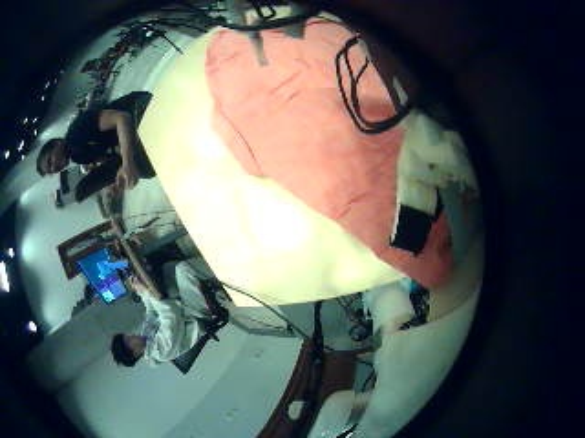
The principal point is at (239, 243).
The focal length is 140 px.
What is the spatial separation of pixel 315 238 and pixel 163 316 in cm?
99.5

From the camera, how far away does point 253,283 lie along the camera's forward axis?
36.1 centimetres

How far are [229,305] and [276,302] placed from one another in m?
1.718

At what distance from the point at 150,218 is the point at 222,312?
199.3 cm

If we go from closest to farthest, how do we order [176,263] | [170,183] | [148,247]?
[170,183]
[148,247]
[176,263]

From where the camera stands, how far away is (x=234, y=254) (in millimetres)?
350

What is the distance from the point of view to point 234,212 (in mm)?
295

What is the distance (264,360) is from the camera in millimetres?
1249

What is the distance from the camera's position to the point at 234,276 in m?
0.387

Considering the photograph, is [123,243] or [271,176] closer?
[271,176]

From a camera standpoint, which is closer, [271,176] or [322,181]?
[322,181]

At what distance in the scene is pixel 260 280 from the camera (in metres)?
0.341

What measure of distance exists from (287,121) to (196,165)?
8.88 inches

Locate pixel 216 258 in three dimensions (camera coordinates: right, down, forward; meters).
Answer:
(-0.065, 0.045, 0.393)

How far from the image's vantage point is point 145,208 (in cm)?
209.1

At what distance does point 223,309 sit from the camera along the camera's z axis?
45.01 inches

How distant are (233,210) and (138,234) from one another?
293.3 cm

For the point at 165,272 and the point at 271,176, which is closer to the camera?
the point at 271,176

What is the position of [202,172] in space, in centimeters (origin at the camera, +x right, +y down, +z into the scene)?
(-8.7, -16.6, 29.3)

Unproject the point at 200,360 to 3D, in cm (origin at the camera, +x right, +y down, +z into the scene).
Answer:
(-53.2, 161.7, 146.1)

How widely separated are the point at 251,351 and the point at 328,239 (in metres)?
1.880

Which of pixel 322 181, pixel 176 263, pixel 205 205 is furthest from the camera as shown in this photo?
pixel 176 263

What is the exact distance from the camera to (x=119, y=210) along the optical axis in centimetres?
279.4
